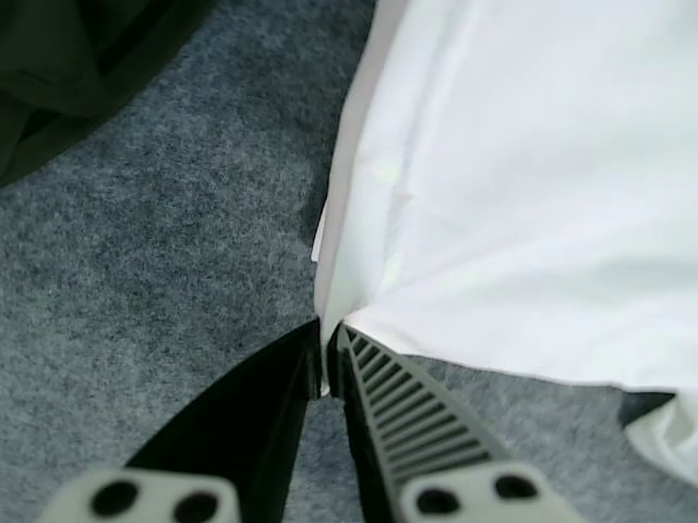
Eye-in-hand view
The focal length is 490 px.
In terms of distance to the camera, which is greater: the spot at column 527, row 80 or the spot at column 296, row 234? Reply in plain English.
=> I think the spot at column 296, row 234.
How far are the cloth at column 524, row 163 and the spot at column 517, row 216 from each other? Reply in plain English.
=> 19 mm
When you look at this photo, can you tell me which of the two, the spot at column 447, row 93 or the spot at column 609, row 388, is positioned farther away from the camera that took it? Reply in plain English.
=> The spot at column 609, row 388 is more distant.
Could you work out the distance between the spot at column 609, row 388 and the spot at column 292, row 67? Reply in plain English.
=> ~200 mm
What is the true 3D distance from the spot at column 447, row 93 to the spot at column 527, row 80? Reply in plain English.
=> Approximately 28 mm.
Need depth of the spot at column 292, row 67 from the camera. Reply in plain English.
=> Looks like 174 mm.
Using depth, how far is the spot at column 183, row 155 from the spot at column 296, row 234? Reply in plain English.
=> The distance is about 52 mm.
